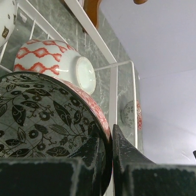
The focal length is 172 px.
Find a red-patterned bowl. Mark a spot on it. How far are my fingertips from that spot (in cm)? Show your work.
Where the fingertips would meet: at (111, 127), depth ≈ 14.9 cm
Red-patterned bowl: at (54, 59), depth ≈ 18.5 cm
Forward = object depth − fingertip depth = 18.5 − 14.9 = 3.6 cm
Right of the fingertips ≈ -6.2 cm
Down from the fingertips ≈ -7.0 cm
Distance = √(forward² + right² + down²) = √(3.6² + (-6.2)² + (-7.0)²) = 10.0 cm
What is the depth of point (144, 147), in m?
0.946
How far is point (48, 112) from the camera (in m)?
0.164
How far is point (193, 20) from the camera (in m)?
0.626
